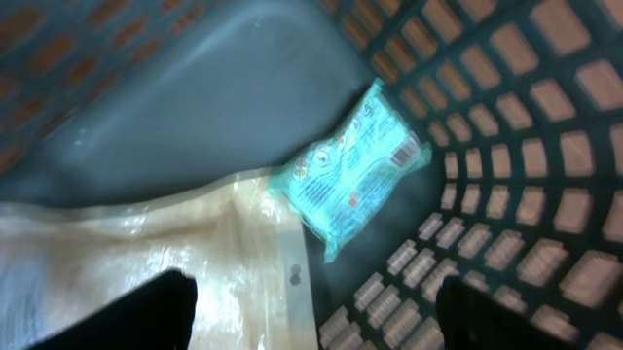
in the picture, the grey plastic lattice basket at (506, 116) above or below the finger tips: above
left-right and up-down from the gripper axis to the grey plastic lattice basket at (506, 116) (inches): 4.5 right, then 0.9 up
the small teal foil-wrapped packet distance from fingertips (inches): 5.7
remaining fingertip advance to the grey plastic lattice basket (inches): 4.3
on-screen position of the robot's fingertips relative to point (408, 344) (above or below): above
